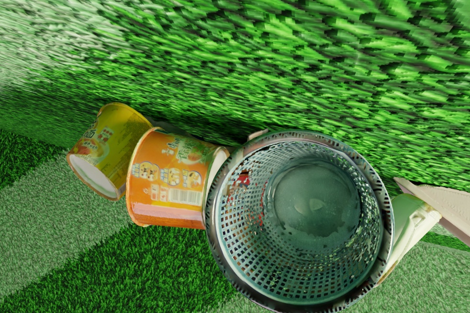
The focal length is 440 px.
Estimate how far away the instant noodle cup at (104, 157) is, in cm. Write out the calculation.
Edge pixels: (141, 113), (87, 185)
Real span ≈ 14.5 cm
Span in pixels = √((141 − 87)² + (185 − 113)²) = 90 px
Depth = focal length × real span ÷ span in pixels = 440 × 14.5 ÷ 90 = 70.9 cm
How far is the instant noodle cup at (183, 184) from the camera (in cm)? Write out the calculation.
Edge pixels: (172, 132), (144, 226)
Real span ≈ 14.2 cm
Span in pixels = √((172 − 144)² + (226 − 132)²) = 98 px
Depth = focal length × real span ÷ span in pixels = 440 × 14.2 ÷ 98 = 63.8 cm
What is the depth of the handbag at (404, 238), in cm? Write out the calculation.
Edge pixels: (439, 213), (372, 287)
Real span ≈ 13.9 cm
Span in pixels = √((439 − 372)² + (287 − 213)²) = 100 px
Depth = focal length × real span ÷ span in pixels = 440 × 13.9 ÷ 100 = 61.2 cm
